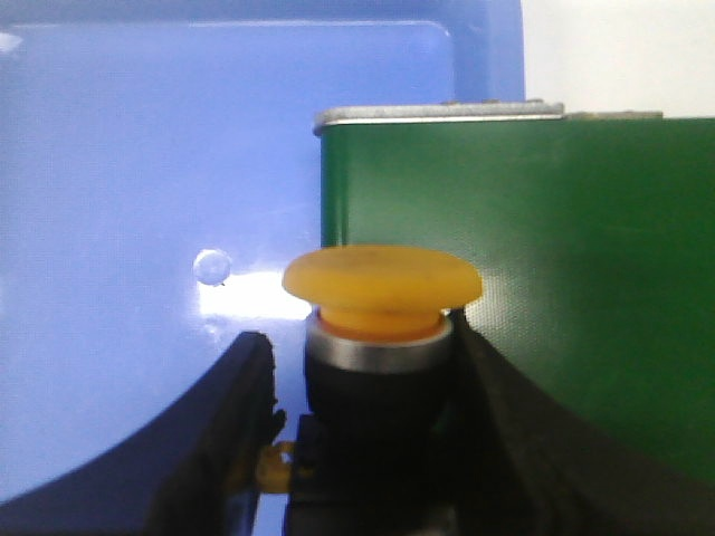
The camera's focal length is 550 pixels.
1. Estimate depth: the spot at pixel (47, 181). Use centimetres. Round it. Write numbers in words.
Twenty-four centimetres
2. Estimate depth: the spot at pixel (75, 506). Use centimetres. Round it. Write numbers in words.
Six centimetres
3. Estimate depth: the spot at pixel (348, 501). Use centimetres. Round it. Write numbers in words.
Ten centimetres
